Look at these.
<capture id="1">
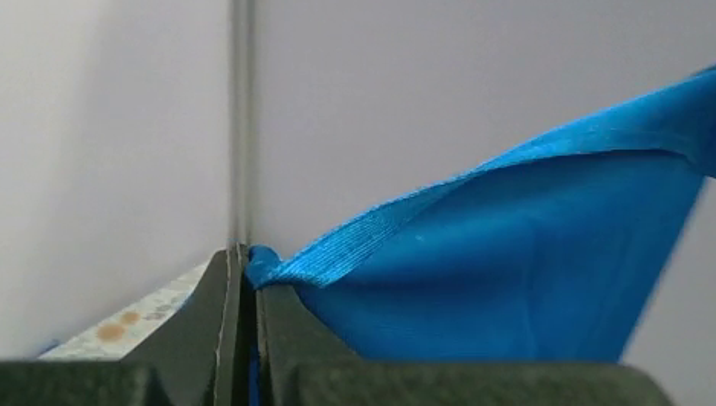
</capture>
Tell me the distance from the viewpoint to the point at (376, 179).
37.3 inches.

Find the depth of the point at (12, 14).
25.7 inches.

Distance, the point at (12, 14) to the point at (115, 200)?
11.8 inches.

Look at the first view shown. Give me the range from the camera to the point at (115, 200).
34.4 inches.

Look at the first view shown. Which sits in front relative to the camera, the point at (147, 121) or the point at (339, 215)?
The point at (147, 121).

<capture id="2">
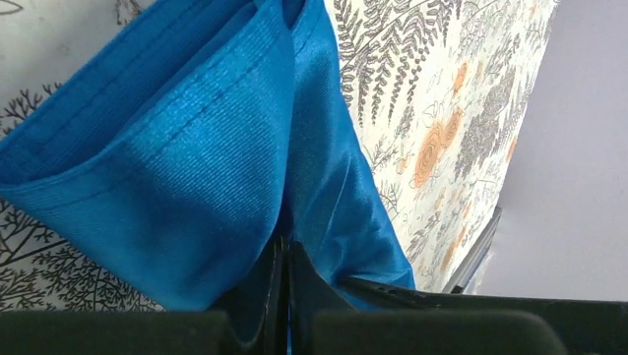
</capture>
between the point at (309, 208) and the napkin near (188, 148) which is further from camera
The point at (309, 208).

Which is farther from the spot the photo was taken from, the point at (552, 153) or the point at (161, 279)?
The point at (552, 153).

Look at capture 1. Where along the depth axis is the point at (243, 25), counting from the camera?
37.6 inches.

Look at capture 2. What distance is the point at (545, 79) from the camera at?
24.7 inches.

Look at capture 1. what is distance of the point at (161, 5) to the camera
32.3 inches.

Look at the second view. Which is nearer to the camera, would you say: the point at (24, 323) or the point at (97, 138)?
The point at (24, 323).

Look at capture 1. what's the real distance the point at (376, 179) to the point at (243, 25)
11.9 inches.

